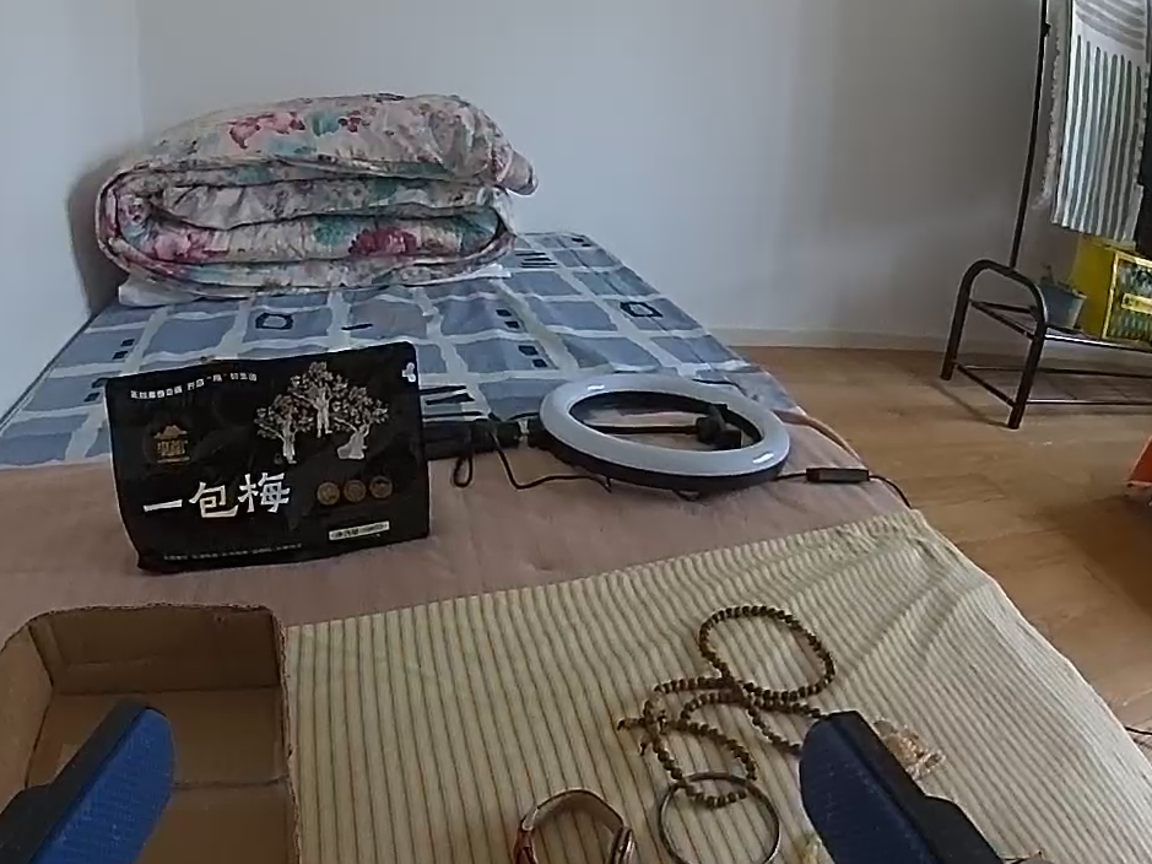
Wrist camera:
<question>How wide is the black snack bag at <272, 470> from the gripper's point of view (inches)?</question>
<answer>approximately 6.0 inches</answer>
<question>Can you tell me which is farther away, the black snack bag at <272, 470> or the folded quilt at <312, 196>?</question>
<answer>the folded quilt</answer>
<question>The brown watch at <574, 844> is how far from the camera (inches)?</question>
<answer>approximately 14.0 inches</answer>
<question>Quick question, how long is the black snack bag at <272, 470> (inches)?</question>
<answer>approximately 9.3 inches</answer>
